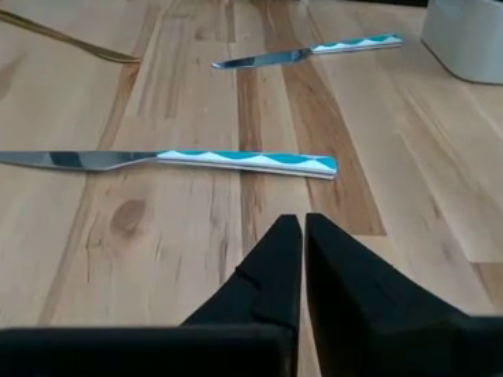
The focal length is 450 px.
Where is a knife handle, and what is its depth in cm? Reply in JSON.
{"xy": [304, 165], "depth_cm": 30.3}
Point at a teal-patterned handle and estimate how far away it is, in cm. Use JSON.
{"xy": [387, 40], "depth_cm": 51.4}
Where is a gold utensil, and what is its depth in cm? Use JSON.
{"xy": [0, 14], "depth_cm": 47.1}
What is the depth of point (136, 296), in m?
0.218
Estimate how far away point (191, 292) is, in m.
0.224
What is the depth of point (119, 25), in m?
0.479
